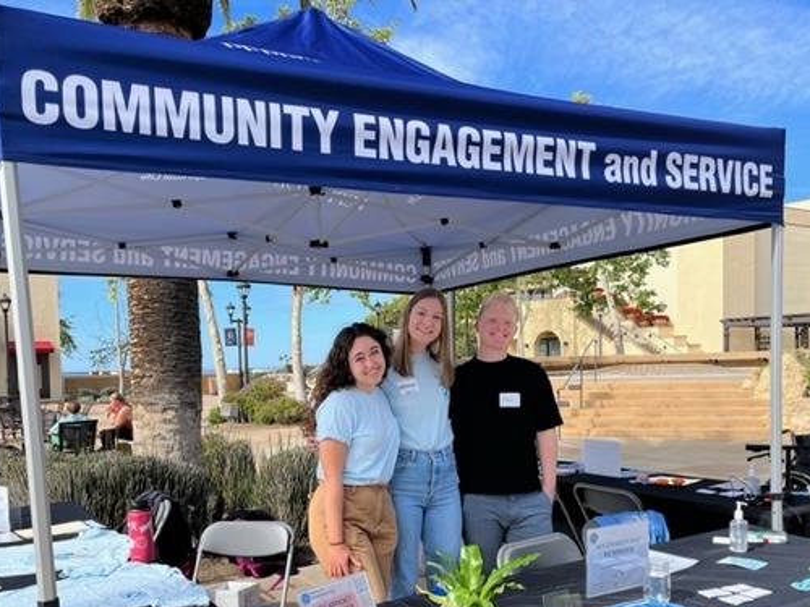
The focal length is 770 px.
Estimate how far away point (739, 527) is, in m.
3.15
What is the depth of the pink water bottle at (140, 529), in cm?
313.3
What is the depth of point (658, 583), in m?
2.52
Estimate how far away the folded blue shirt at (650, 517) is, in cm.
359.6
